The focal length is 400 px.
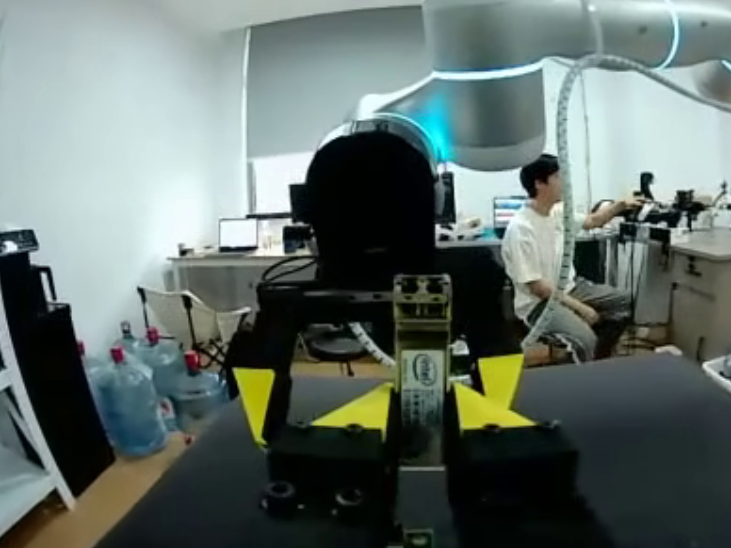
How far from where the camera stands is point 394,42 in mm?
2607

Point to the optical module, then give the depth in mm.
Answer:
[422,343], 101 mm

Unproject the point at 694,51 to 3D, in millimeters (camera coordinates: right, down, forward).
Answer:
(332, -225, 252)

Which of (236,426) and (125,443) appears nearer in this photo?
(236,426)

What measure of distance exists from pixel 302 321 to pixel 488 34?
24.6 cm

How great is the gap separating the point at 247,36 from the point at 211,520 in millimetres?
3512

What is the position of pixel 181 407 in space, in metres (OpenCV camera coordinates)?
(-0.717, 0.520, 1.353)

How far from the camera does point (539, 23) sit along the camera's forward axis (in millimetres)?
245

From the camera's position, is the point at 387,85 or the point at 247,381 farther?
the point at 387,85

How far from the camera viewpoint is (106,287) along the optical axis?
6.137 ft

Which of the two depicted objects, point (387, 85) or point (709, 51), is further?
point (387, 85)

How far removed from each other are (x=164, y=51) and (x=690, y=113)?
4.109m

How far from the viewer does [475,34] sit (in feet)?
0.838

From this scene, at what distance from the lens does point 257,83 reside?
2913 mm

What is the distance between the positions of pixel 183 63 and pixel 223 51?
63.0 cm

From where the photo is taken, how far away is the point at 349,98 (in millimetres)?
2775

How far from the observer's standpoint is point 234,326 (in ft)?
6.935

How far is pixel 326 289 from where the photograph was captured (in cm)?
22.4
